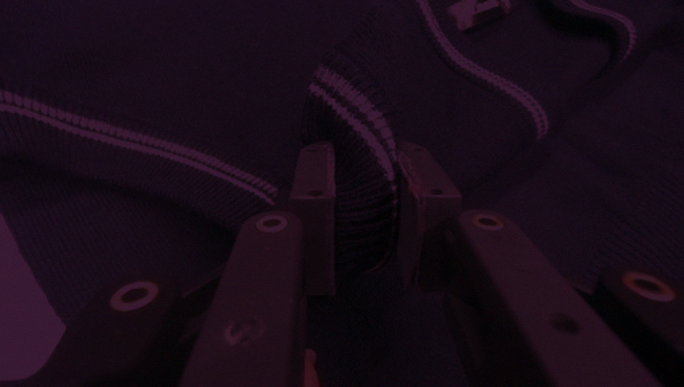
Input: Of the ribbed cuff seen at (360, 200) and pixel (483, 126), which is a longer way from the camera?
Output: pixel (483, 126)
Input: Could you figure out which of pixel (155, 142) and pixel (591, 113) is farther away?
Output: pixel (591, 113)
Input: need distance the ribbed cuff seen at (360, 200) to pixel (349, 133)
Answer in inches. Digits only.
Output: 0.9
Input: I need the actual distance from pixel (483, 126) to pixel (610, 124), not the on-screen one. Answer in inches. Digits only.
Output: 3.8
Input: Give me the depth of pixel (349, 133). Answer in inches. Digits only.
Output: 4.4
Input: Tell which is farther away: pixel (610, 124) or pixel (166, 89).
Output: pixel (610, 124)
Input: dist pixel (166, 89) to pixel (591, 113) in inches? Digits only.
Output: 8.9
